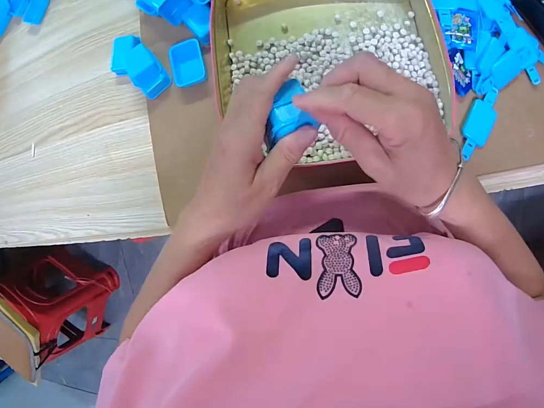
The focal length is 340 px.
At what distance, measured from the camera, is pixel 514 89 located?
339mm

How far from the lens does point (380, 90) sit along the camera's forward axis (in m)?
0.187

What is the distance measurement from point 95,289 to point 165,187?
93.2 cm

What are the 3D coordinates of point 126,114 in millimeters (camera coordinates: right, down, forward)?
(-210, -127, 435)

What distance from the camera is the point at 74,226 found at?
47.7 centimetres

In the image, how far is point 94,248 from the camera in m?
1.370

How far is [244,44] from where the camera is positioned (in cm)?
37.8

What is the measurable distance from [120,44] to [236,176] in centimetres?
31.3

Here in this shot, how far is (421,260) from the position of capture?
21.4 centimetres

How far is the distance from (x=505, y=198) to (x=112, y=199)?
1.274 metres

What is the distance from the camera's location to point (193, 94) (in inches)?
16.17

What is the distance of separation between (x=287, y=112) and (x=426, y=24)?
0.770 feet

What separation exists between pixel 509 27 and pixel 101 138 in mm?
592

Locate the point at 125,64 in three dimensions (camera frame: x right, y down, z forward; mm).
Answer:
(-193, -179, 379)

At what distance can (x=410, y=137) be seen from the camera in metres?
0.178

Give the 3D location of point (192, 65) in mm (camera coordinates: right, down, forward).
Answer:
(-100, -170, 381)

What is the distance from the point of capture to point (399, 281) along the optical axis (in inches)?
8.25
